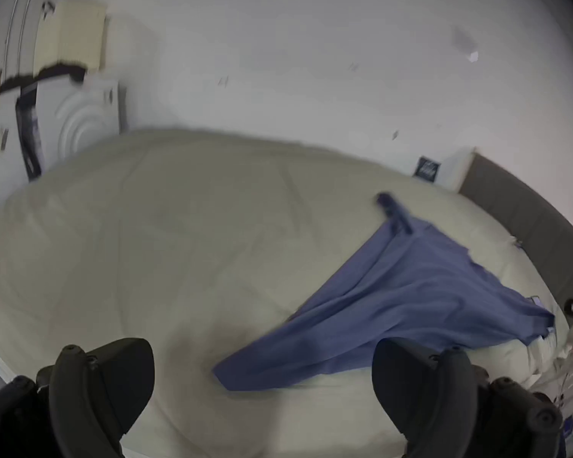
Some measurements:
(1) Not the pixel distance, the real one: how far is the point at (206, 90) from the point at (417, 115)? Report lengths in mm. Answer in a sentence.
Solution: In the real scene, the point at (206, 90) and the point at (417, 115) are separated by 1188 mm, point to point.
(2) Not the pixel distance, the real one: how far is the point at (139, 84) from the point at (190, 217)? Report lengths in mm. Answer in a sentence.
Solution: In the real scene, the point at (139, 84) and the point at (190, 217) are separated by 1170 mm, point to point.
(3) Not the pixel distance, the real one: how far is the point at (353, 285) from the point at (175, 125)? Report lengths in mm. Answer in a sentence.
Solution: In the real scene, the point at (353, 285) and the point at (175, 125) are separated by 1234 mm, point to point.
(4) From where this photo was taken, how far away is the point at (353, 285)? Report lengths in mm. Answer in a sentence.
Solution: Looking through the camera, the point at (353, 285) is about 325 mm away.
